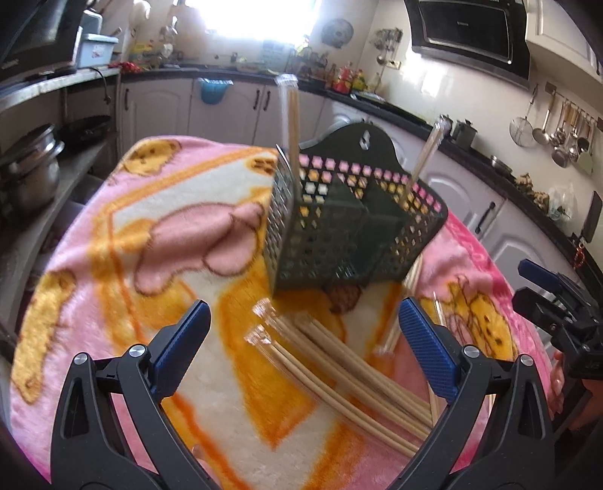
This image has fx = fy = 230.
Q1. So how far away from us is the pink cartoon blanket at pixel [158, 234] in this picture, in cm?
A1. Somewhere near 22.7cm.

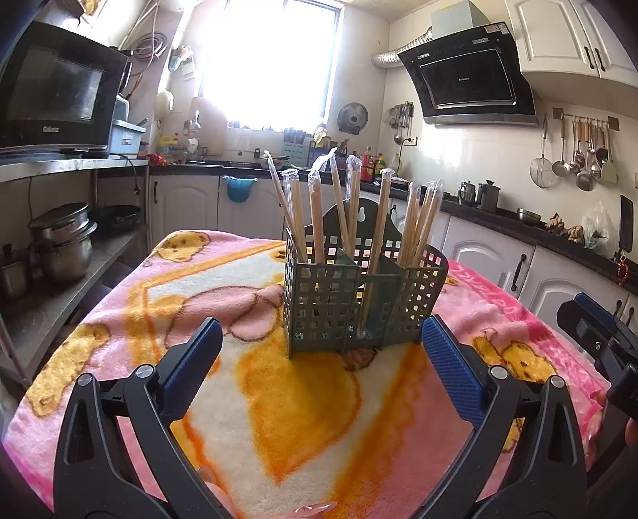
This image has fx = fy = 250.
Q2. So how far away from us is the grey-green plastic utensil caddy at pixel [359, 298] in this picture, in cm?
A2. Somewhere near 25.5cm.

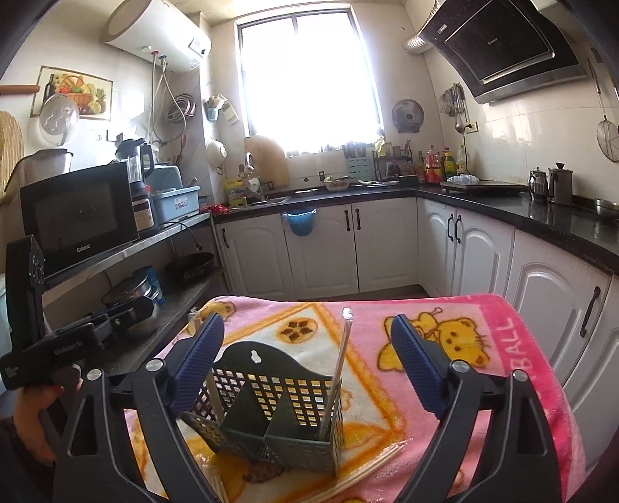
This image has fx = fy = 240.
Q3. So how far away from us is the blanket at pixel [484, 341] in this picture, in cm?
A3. Somewhere near 33.2cm.

